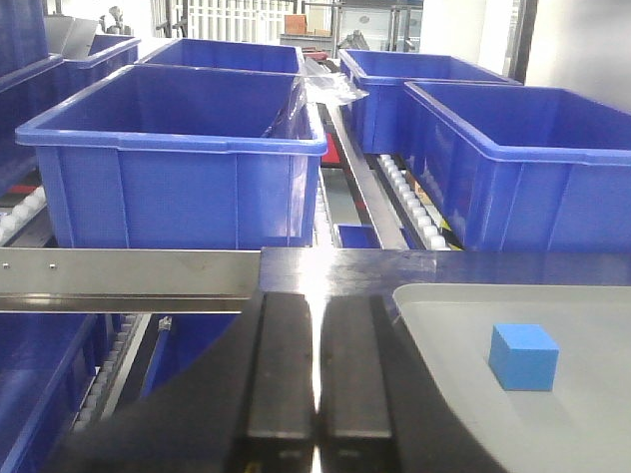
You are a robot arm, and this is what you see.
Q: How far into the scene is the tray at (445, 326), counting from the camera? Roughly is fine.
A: 0.44 m
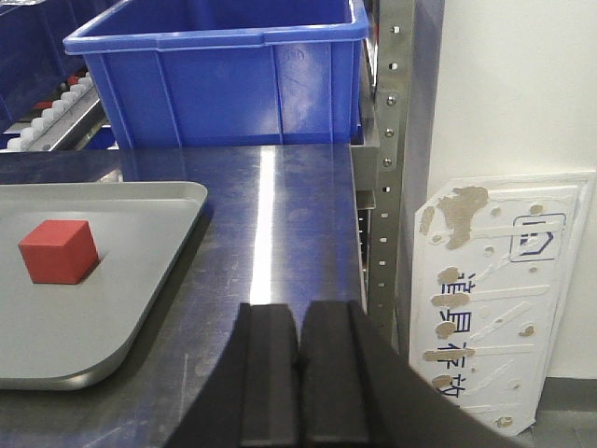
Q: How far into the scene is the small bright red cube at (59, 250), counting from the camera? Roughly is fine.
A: 0.33 m
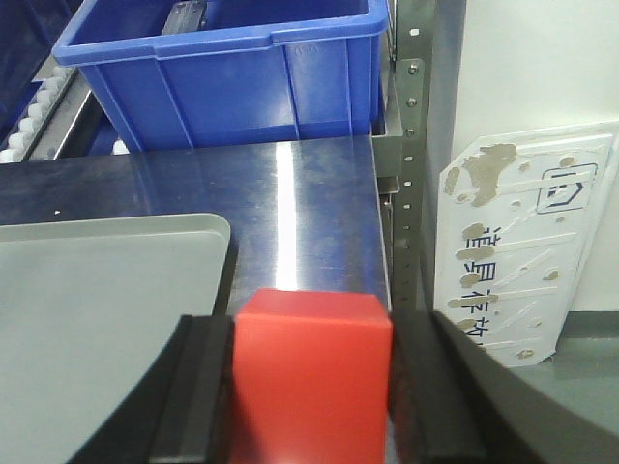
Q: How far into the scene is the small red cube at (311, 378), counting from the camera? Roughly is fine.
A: 0.10 m
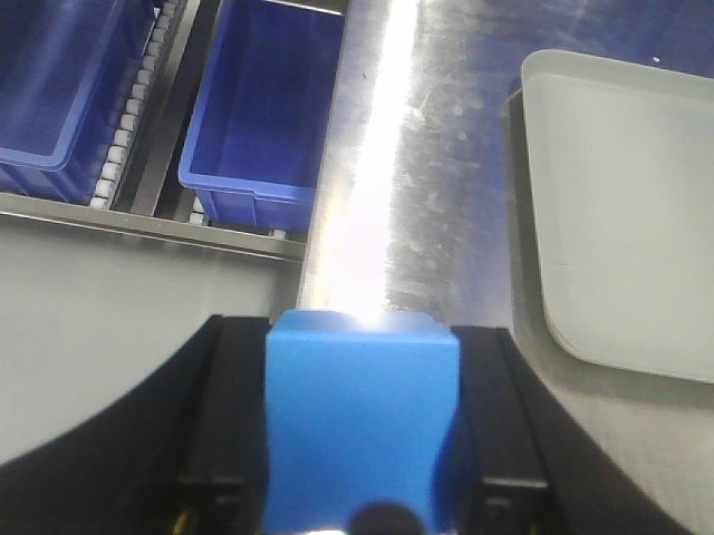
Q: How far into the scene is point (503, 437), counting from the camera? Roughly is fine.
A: 0.09 m
